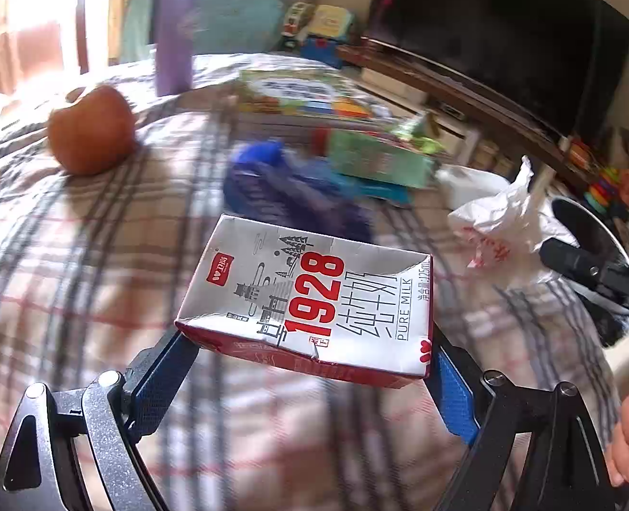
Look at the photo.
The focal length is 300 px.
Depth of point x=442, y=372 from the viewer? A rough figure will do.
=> 8 centimetres
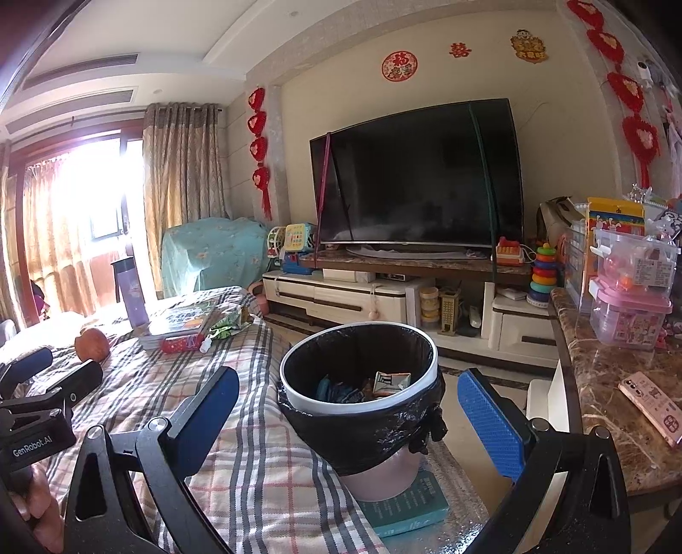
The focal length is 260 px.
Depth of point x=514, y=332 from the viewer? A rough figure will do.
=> 88 centimetres
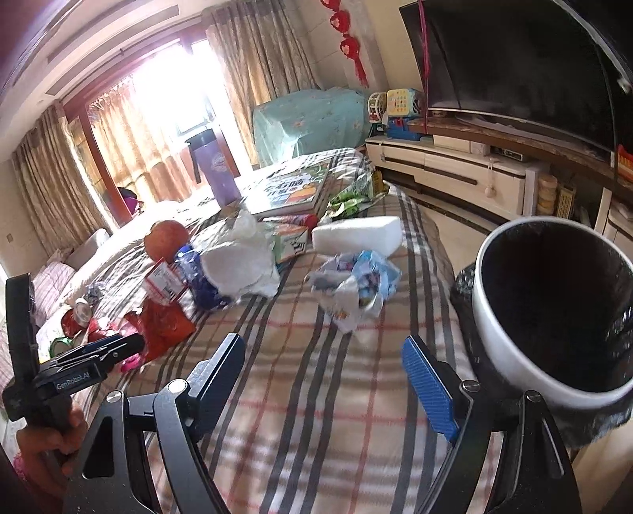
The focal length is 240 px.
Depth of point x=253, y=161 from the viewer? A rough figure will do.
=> 225 centimetres
